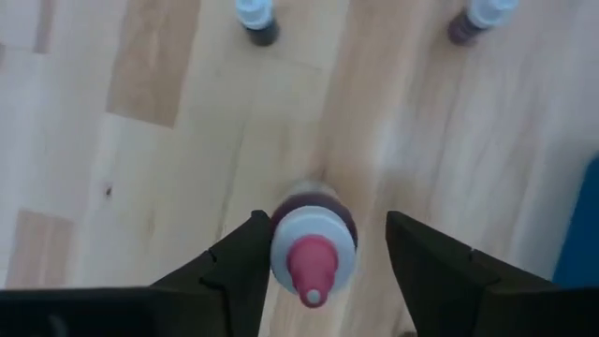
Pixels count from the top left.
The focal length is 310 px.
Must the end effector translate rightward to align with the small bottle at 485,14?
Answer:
Yes.
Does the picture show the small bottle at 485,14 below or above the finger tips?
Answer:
Above.
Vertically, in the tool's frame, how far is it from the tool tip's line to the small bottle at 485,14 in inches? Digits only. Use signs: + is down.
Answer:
-3.0
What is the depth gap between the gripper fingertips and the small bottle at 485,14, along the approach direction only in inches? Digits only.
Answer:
2.8
